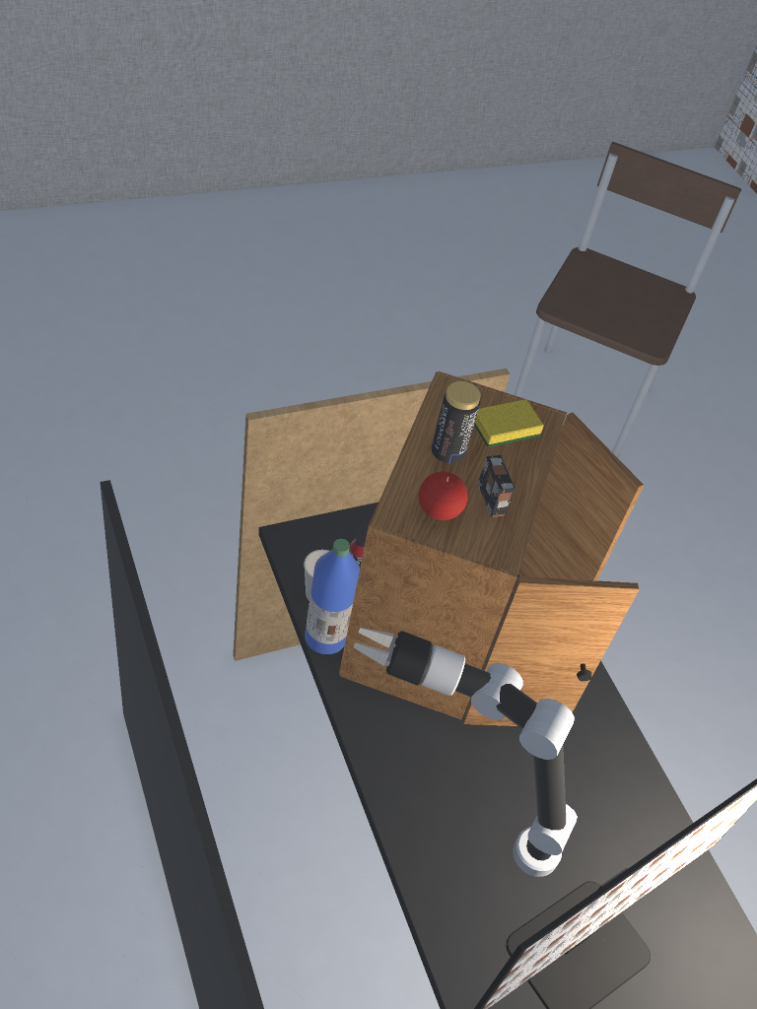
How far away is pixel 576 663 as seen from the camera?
1.975m

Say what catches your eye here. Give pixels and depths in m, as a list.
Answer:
- monitor (614,941): 1.895 m
- jar (455,422): 1.838 m

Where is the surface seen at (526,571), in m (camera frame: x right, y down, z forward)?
(0.326, 0.146, 2.366)

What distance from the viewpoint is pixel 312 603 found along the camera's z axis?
2105mm

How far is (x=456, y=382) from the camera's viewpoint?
6.033 feet

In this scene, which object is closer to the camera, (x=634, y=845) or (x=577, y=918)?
(x=577, y=918)

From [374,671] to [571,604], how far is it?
475 mm

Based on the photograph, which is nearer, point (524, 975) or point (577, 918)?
point (577, 918)

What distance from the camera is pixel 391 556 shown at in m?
1.844

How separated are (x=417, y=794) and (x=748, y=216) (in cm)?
360.6

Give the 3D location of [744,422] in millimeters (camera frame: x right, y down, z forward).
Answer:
(1315, -295, 3867)

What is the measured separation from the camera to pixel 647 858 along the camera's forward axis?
1510 mm

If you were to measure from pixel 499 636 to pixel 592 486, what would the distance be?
37.1cm

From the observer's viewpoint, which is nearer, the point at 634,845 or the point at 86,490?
the point at 634,845

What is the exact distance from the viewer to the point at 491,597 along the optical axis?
1.840 m

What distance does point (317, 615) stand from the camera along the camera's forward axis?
83.14 inches

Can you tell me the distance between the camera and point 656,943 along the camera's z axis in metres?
1.912

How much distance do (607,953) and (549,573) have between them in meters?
0.760
